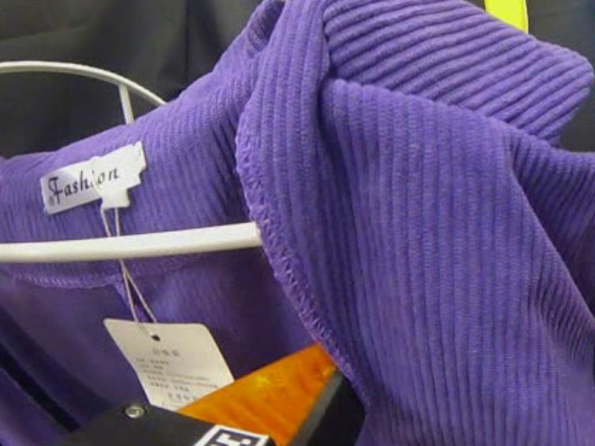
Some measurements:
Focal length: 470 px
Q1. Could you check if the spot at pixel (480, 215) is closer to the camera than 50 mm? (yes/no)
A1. No.

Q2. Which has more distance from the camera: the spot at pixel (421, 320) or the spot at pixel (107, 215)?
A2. The spot at pixel (107, 215).

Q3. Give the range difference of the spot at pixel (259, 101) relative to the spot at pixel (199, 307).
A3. -51 mm.

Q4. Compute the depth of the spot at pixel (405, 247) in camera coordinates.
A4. 100 mm.

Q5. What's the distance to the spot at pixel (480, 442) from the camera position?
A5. 105 mm.

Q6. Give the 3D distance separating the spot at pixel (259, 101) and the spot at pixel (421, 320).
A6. 66 mm.

